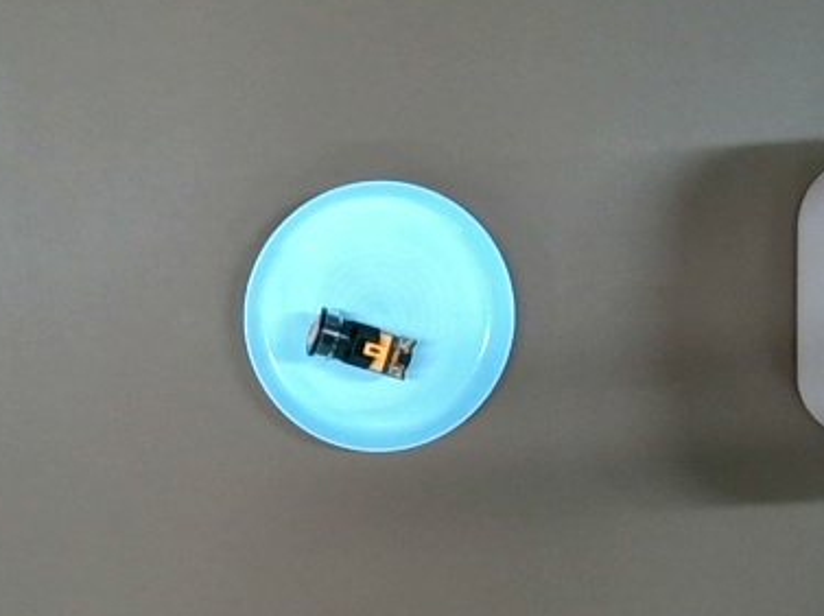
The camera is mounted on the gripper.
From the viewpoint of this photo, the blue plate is 59 centimetres away.
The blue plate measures 19 centimetres across.
